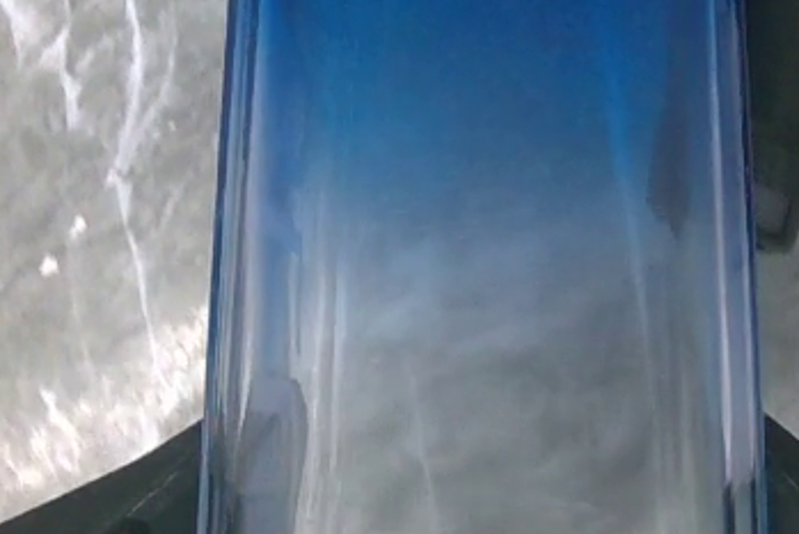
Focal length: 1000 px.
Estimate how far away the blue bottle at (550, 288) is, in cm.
10.8
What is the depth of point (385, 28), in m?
0.110
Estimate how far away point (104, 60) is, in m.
0.221
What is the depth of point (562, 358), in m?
0.105
